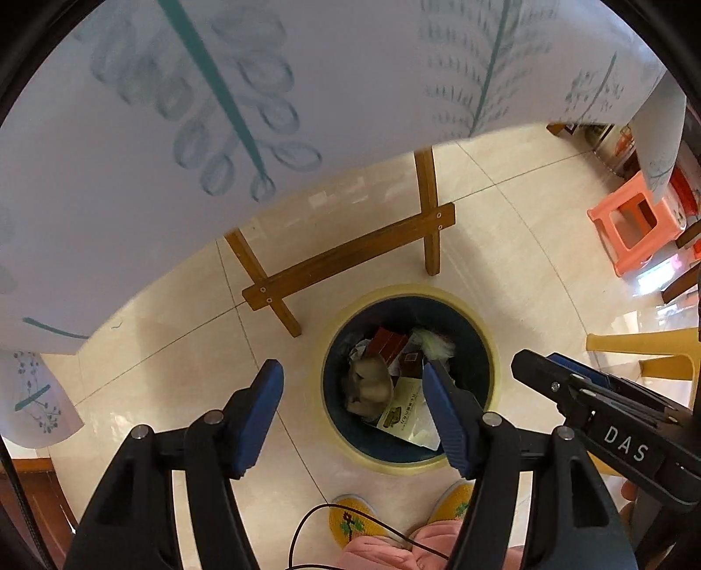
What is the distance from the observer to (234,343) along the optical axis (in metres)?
0.580

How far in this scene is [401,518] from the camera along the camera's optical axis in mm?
437

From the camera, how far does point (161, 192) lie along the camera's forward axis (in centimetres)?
5.8

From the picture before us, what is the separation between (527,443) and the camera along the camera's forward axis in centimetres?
6.3

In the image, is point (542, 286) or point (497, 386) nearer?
point (497, 386)

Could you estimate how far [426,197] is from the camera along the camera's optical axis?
1.444 feet

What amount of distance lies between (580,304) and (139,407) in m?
1.258

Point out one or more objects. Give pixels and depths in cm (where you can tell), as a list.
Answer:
- printed paper packet (403, 417): 35.5 cm
- red box (388, 344): 44.2 cm
- pink stool (631, 228)
- beige moulded carton (373, 386): 38.8 cm
- leaf-print tablecloth (219, 132): 5.2 cm

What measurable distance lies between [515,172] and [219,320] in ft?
3.075

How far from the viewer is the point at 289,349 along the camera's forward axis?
1.861 ft

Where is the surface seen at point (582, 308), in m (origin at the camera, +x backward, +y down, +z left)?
(-0.527, 0.030, -0.627)

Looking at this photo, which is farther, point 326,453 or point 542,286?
point 542,286

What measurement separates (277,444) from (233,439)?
53.7 centimetres

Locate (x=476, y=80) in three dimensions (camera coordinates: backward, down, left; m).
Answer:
(-0.061, -0.073, -0.043)

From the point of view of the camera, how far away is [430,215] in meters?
0.450

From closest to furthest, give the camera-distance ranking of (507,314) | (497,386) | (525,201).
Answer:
(497,386)
(507,314)
(525,201)

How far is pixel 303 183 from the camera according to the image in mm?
87

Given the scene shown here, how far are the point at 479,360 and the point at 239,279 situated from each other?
0.548 m
